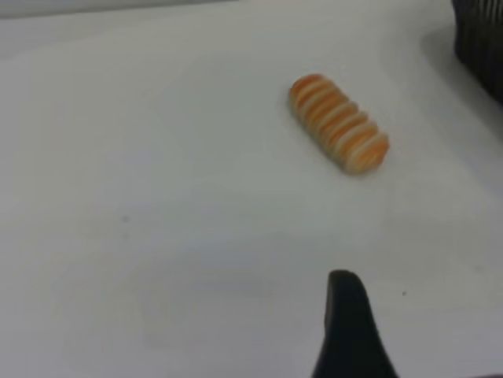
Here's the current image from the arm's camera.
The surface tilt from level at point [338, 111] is 9 deg.
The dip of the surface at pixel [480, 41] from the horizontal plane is 80 deg.
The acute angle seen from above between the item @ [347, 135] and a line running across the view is 56 deg.
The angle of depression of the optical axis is 56 deg.
